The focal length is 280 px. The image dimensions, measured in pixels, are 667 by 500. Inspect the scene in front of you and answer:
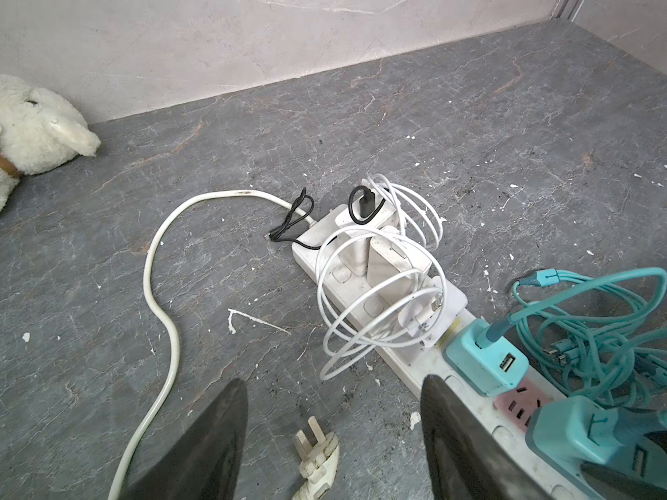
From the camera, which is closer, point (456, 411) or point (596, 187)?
point (456, 411)

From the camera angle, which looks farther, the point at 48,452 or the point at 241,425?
the point at 48,452

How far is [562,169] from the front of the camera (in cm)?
36.2

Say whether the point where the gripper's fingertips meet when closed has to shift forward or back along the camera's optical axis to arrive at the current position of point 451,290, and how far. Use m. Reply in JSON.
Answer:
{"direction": "forward", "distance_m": 0.106}

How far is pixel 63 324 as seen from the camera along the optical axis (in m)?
0.29

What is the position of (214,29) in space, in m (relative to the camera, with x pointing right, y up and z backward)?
(-0.187, 0.325, -0.427)

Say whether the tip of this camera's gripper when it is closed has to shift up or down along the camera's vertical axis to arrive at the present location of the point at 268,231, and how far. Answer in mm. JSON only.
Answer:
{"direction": "up", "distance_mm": 67}

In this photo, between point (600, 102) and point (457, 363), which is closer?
point (457, 363)

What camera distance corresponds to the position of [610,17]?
0.54m

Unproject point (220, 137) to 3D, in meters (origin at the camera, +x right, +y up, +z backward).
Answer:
(-0.171, 0.161, -0.419)

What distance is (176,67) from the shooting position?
44.9 centimetres

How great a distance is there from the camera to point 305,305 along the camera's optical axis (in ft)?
0.94

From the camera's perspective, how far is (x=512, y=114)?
0.42 metres

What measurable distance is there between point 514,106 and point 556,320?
1.081 feet

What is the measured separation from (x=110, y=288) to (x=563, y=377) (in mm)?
445

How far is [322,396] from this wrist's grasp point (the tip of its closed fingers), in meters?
0.17

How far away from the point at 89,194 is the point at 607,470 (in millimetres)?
539

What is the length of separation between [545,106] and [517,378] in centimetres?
43.5

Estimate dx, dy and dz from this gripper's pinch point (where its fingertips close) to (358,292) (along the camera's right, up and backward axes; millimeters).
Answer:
(24, 11, -162)

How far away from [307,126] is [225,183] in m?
0.15

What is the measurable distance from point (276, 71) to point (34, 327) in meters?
0.48

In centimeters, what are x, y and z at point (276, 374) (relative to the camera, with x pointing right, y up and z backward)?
(-5.1, -10.4, -25.8)

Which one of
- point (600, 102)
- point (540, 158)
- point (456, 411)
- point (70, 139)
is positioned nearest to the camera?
point (456, 411)

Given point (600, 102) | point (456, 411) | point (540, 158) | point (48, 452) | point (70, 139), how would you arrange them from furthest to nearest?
point (600, 102) → point (540, 158) → point (70, 139) → point (48, 452) → point (456, 411)

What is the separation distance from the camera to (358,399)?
0.25 metres

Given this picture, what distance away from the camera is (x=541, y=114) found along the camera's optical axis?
1.372 feet

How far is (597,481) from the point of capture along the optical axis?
0.14 metres
